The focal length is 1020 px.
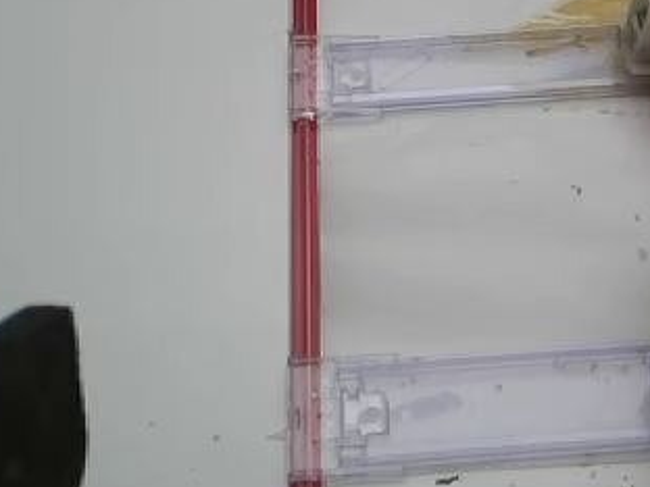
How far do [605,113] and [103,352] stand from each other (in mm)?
201

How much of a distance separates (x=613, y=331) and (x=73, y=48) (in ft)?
0.778

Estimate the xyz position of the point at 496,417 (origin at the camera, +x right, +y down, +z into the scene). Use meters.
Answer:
(0.055, 0.056, 0.332)

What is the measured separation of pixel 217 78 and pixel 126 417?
0.447ft

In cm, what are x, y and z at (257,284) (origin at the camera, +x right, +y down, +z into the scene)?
(-2.3, 1.4, 36.0)

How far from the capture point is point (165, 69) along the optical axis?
0.405m

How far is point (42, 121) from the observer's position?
0.399m

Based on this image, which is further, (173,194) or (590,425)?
(173,194)

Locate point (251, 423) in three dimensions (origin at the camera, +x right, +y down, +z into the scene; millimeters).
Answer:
(-23, 57, 338)

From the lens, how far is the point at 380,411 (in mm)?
335

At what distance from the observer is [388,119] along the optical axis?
0.389 m

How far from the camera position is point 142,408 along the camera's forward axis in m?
0.342

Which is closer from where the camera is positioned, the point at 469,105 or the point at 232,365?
the point at 232,365

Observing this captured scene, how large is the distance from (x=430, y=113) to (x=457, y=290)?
0.247ft

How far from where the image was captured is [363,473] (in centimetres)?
32.7

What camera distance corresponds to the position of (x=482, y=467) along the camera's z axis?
12.80 inches

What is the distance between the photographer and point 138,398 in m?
0.344

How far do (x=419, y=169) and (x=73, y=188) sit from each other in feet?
0.418

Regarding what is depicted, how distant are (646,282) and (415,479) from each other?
0.342 feet

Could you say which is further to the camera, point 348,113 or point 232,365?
point 348,113

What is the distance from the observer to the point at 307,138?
15.11 inches
